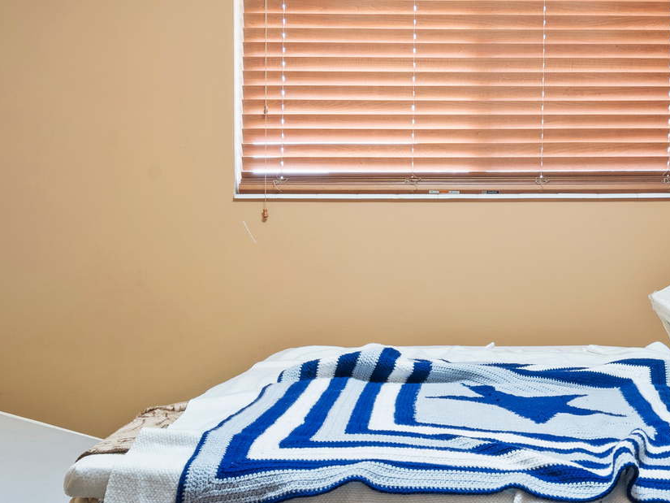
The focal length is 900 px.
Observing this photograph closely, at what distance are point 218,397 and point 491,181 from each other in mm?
1453

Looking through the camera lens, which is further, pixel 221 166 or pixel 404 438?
pixel 221 166

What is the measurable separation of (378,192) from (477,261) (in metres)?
0.44

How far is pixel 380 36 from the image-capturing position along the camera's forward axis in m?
3.32

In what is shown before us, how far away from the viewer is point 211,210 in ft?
11.1

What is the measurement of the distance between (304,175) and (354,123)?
0.27 metres

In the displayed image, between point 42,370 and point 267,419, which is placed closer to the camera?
point 267,419

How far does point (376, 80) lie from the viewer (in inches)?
131

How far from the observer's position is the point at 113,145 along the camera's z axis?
11.2 ft

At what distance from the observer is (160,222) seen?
11.2 ft

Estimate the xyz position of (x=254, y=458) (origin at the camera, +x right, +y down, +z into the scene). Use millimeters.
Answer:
(-139, 379, 1733)

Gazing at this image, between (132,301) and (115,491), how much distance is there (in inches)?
70.6

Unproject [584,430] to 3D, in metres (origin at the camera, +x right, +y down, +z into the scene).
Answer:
(0.58, 0.41, 2.04)

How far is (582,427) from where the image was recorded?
2071mm

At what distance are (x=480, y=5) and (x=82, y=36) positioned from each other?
1439 mm

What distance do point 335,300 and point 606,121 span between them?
3.97ft

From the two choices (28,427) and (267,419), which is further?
(28,427)

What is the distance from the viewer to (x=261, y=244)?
3376 mm

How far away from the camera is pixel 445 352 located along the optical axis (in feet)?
9.43

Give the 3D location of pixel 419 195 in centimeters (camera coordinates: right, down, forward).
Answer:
(32, -21, 332)

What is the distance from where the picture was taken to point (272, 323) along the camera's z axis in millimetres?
3386
